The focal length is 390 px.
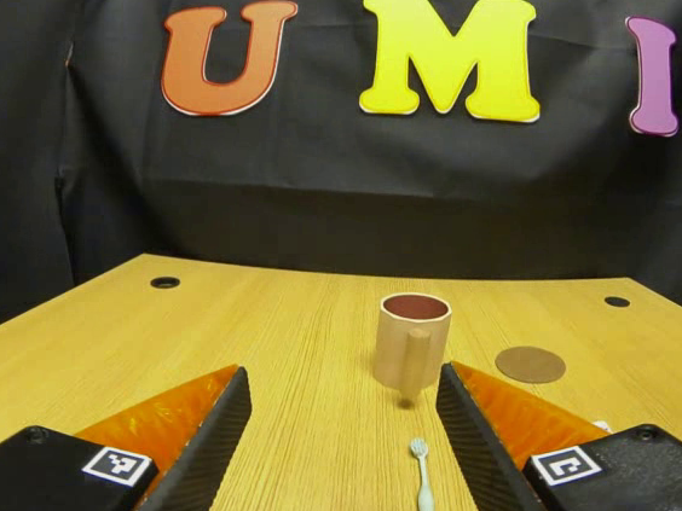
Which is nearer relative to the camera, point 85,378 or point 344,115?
point 85,378

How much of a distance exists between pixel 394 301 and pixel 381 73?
0.512m

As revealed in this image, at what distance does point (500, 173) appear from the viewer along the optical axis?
66.0cm

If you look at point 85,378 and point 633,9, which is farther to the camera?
point 633,9

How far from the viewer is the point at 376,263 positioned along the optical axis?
763 millimetres

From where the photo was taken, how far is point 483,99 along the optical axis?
631 mm

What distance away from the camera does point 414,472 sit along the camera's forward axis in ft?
0.884

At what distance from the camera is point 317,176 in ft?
2.336

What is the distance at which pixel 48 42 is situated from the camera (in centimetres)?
54.9

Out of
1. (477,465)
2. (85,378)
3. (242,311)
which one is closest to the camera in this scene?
(477,465)

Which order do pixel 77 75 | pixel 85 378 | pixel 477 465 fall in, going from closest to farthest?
1. pixel 477 465
2. pixel 85 378
3. pixel 77 75

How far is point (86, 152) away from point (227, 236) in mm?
411

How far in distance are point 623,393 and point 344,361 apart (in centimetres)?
33.5

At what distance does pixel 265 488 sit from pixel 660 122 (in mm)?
925

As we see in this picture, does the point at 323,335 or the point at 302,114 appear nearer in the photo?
the point at 323,335

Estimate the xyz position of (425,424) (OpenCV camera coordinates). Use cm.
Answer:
(7.8, 18.6, 33.2)

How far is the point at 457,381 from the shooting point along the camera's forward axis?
0.446 ft

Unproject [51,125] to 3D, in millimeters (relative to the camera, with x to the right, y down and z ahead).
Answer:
(-660, -307, 644)

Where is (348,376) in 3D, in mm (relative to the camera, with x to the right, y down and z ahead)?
(8, 153, 412)

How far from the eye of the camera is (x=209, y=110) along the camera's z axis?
697 mm

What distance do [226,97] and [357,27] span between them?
1.014 feet

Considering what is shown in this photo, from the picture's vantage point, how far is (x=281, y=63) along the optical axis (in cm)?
67.2

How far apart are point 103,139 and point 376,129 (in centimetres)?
60.1
